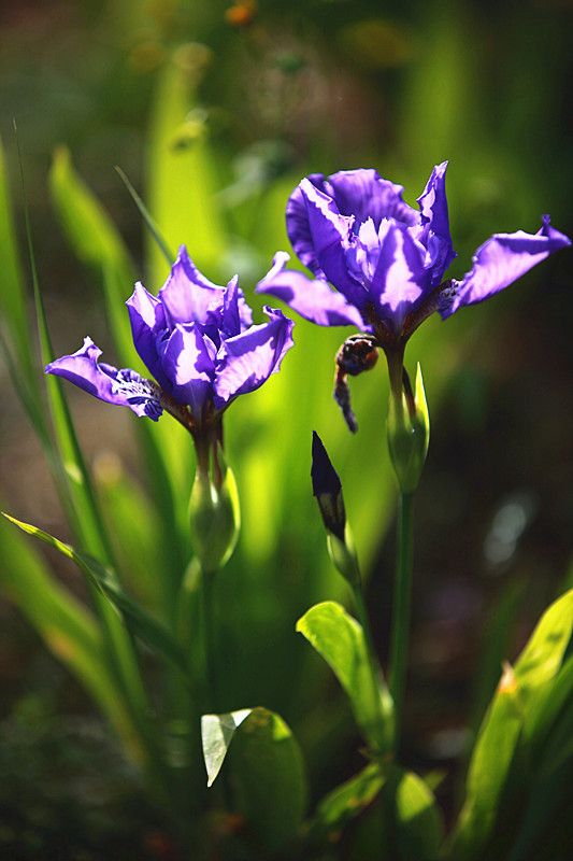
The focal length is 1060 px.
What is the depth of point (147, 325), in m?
0.280
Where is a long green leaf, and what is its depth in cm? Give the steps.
Location: (117, 287)
Endpoints: (62, 149), (175, 591)
Span in the image = √((175 - 62)² + (591 - 149)²) = 456 px
True span ≈ 17.1 cm
Depth = focal length · true span / span in the image = 1060 · 17.1 / 456 = 39.8 cm
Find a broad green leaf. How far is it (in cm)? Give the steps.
Location: (351, 668)
Endpoints: (318, 604), (389, 745)
Span in the image = √((389 - 318)² + (745 - 604)²) = 158 px
True span ≈ 4.7 cm
Depth = focal length · true span / span in the image = 1060 · 4.7 / 158 = 31.5 cm
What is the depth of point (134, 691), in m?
0.369
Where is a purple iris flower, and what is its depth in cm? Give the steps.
Location: (388, 256)
Endpoints: (278, 252), (569, 243)
Span in the image = √((569 - 278)² + (252 - 243)²) = 291 px
True span ≈ 7.5 cm
Depth = focal length · true span / span in the image = 1060 · 7.5 / 291 = 27.3 cm
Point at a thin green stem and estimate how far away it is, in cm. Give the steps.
Location: (402, 608)
Endpoints: (396, 750), (406, 494)
Span in the image = √((406 - 396)² + (750 - 494)²) = 256 px
True span ≈ 7.4 cm
Depth = focal length · true span / span in the image = 1060 · 7.4 / 256 = 30.6 cm
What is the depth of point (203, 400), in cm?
27.9
